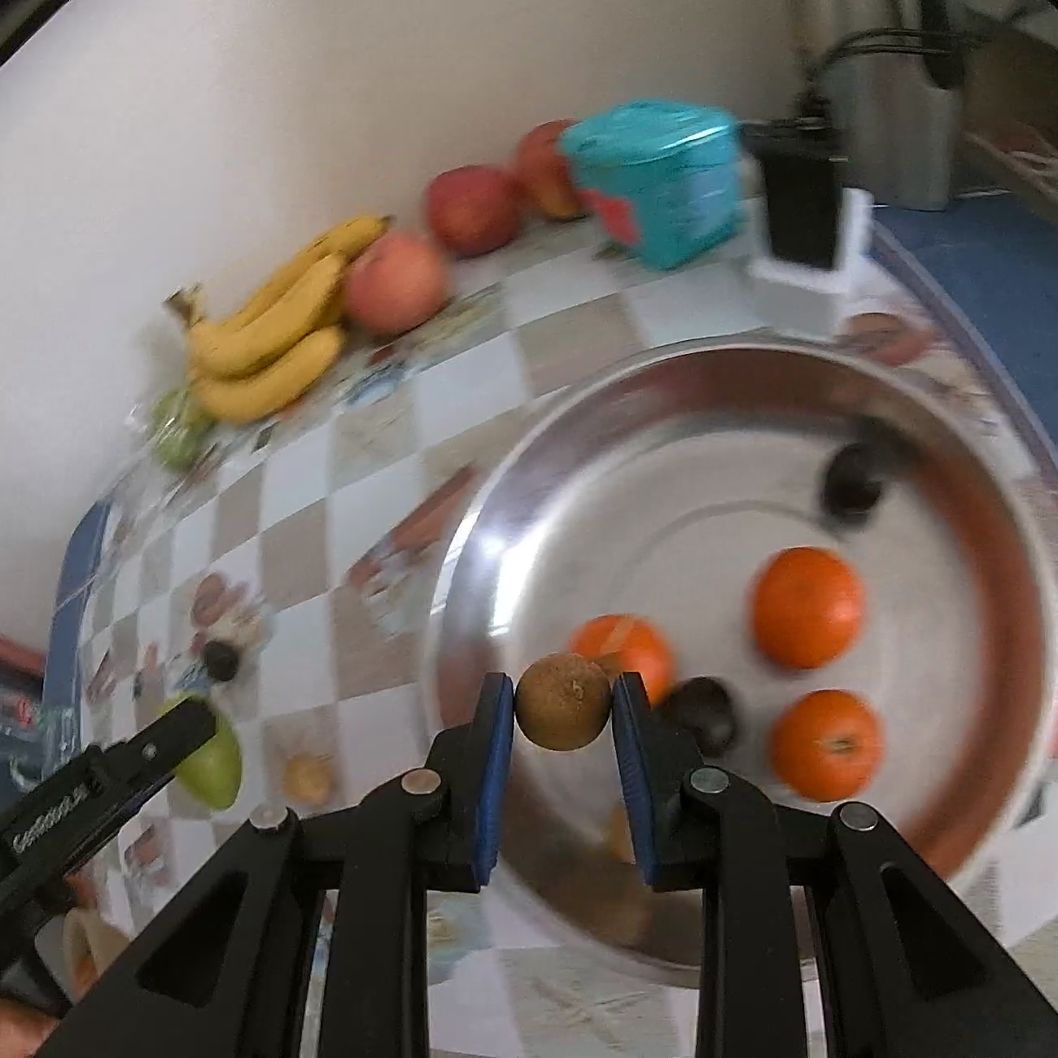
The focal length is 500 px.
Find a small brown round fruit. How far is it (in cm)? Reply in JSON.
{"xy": [561, 699], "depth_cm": 11.6}
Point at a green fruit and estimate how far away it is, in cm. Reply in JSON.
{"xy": [208, 773], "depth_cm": 15.2}
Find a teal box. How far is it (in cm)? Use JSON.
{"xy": [651, 167], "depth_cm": 18.4}
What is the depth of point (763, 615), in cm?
14.7
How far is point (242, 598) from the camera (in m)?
0.278
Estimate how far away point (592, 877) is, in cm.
14.6
